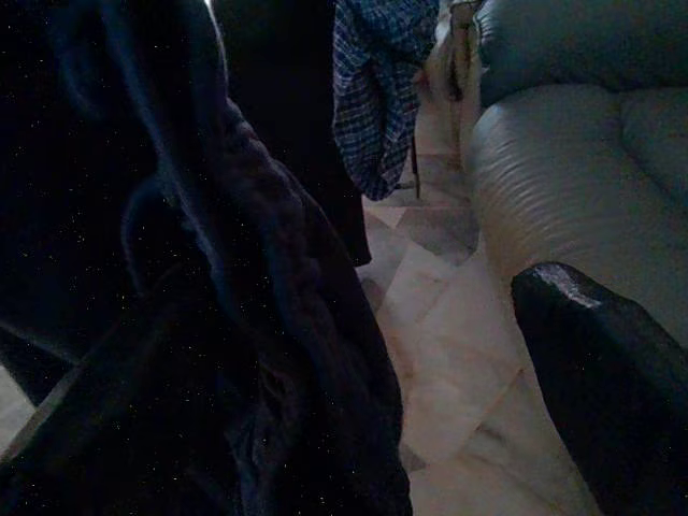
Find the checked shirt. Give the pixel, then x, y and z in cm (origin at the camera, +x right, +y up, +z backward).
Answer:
[377,85], at (5.0, 24.8, -64.6)

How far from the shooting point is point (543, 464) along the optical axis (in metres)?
0.740

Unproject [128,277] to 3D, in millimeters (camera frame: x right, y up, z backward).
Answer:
(-49, -6, -97)

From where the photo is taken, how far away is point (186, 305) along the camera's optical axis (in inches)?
2.88

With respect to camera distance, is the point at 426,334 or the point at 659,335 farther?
the point at 426,334

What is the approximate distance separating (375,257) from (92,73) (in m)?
1.055

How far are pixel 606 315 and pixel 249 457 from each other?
0.075 meters

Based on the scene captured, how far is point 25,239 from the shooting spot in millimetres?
92

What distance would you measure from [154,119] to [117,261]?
4.3 centimetres

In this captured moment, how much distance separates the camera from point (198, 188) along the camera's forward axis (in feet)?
0.231

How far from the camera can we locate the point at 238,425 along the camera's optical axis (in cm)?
9.6

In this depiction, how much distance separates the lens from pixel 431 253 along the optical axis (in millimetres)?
1101

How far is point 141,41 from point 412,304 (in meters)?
0.966

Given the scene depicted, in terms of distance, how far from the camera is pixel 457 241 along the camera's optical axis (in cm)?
111.6

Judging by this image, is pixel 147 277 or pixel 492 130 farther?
pixel 492 130

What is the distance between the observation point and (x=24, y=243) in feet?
0.304

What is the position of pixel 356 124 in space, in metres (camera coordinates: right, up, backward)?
(0.019, 0.195, -0.662)
